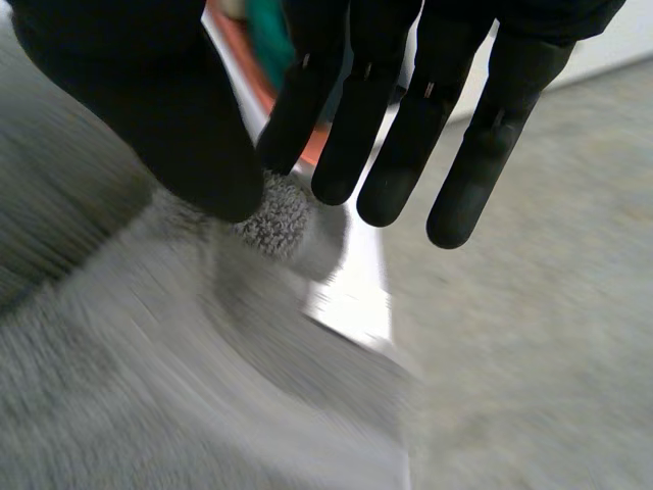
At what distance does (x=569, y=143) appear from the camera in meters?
0.722

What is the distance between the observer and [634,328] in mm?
539

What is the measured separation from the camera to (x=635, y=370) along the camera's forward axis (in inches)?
20.26

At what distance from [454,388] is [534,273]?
22.1cm

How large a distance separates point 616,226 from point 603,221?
0.75 inches

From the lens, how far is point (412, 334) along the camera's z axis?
26.05 inches

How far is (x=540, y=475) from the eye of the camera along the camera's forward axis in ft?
1.640

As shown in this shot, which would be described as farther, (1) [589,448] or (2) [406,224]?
(2) [406,224]

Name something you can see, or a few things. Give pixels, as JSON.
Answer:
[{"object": "towel", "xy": [153, 358]}]

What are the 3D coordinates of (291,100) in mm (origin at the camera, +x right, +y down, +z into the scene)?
(-11, -48, 137)

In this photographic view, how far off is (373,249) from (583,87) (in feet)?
1.709

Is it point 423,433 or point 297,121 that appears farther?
point 423,433

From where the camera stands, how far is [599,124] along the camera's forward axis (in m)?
0.717

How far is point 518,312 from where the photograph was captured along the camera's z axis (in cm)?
61.0

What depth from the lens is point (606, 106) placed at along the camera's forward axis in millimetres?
730

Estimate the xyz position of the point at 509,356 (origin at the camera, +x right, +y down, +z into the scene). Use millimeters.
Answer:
(273, 168, 584)

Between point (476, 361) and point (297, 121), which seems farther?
point (476, 361)

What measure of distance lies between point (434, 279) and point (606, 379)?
27.6 cm
